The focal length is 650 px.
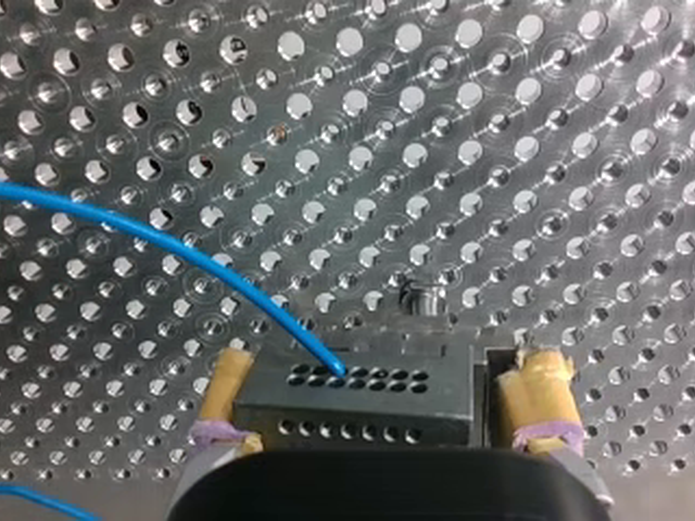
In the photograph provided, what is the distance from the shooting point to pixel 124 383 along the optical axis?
11.63 inches

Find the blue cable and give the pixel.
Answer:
[135, 233]

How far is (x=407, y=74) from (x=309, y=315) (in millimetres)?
104

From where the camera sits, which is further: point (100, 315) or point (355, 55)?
point (100, 315)

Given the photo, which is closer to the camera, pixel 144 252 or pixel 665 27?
pixel 665 27

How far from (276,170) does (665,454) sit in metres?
0.212

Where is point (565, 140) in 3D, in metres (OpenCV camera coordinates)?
(0.078, -0.043, 0.231)

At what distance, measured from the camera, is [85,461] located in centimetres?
31.8

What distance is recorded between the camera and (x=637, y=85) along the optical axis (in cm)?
22.1

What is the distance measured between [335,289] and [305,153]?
57mm

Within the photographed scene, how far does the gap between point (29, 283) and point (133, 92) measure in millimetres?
96

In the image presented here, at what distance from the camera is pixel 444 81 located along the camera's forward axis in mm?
226

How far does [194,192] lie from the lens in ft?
0.827

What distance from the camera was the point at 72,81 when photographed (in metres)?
0.239

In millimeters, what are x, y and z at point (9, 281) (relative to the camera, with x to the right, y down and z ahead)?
(-138, 9, 278)

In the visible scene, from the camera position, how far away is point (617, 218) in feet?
0.795

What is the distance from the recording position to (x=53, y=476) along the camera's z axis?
325mm

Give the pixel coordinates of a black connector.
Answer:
[355,396]
